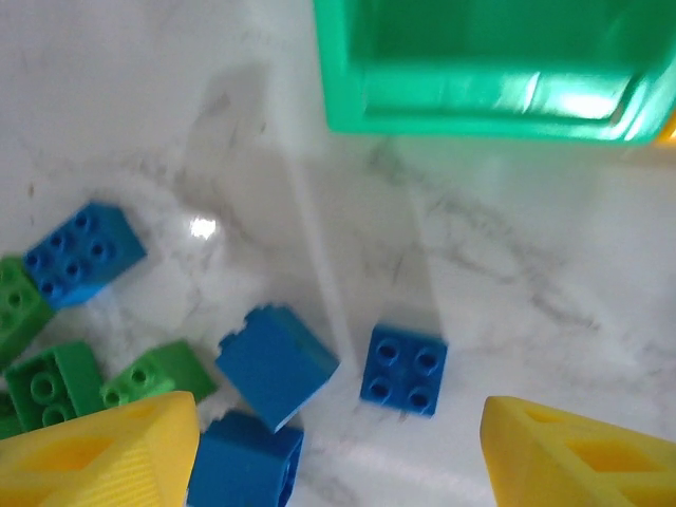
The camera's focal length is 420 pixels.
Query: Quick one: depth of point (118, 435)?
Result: Depth: 7.0 centimetres.
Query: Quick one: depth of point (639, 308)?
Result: Depth: 17.4 centimetres.
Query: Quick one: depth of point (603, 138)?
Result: Depth: 15.0 centimetres.
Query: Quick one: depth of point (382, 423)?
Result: Depth: 19.0 centimetres.
